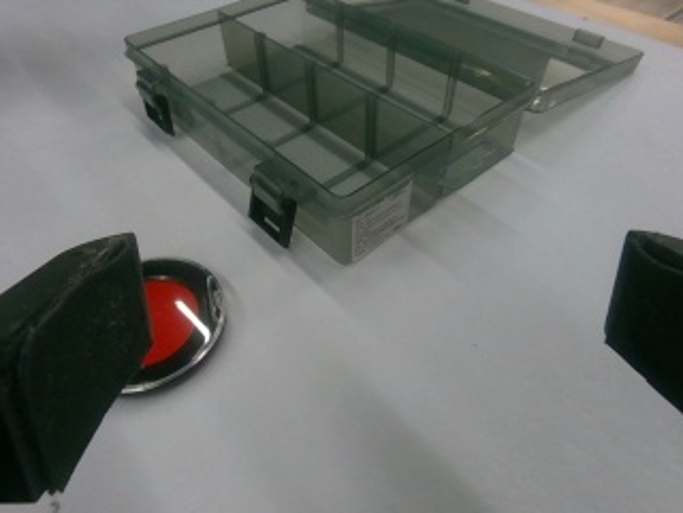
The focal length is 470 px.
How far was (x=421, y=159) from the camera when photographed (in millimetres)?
195

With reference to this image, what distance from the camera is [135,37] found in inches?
10.79

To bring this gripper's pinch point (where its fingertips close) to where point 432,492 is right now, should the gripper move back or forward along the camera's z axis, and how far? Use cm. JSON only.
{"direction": "forward", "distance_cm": 3.1}

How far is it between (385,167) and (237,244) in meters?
0.089

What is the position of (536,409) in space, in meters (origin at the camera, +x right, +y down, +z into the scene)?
(0.068, 0.053, 0.160)

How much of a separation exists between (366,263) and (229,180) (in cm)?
9.1

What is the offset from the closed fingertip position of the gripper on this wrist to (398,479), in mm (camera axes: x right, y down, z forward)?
(9, 64, 34)

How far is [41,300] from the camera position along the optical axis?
6.2cm

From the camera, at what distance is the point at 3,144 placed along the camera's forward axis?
0.278 m

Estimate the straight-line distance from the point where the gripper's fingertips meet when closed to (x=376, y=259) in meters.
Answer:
0.097

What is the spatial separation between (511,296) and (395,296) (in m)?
0.048

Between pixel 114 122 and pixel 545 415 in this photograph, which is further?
pixel 114 122

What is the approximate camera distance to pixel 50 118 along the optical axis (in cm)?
29.7

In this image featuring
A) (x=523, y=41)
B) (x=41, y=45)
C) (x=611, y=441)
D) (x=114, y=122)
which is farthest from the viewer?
(x=41, y=45)

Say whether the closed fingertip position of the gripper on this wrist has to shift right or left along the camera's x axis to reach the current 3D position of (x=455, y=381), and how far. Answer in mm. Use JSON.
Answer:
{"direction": "right", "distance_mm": 32}

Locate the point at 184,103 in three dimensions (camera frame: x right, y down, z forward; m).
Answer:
(-0.083, -0.081, 0.245)

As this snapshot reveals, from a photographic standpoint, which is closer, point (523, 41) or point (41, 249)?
point (41, 249)

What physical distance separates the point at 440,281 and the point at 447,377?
45 mm

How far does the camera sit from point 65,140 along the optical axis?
0.278 m

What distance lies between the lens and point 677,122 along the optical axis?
0.274 meters

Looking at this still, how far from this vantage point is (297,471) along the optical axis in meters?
0.149

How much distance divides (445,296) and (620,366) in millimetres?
68

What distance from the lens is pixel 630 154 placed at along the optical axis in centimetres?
25.4

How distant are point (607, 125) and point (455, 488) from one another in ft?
0.771

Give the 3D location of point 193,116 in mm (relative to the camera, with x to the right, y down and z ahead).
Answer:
(-79, -74, 246)

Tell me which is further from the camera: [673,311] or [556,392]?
[556,392]

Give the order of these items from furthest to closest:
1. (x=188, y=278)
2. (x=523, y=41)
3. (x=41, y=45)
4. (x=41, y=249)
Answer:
(x=41, y=45), (x=523, y=41), (x=41, y=249), (x=188, y=278)
